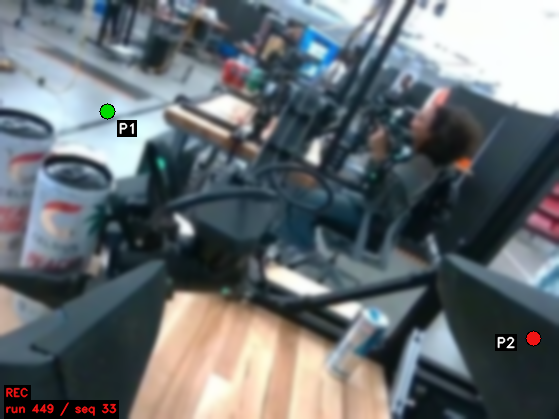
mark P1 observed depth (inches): 135.8
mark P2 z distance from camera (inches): 2.9
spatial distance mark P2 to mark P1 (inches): 152.6
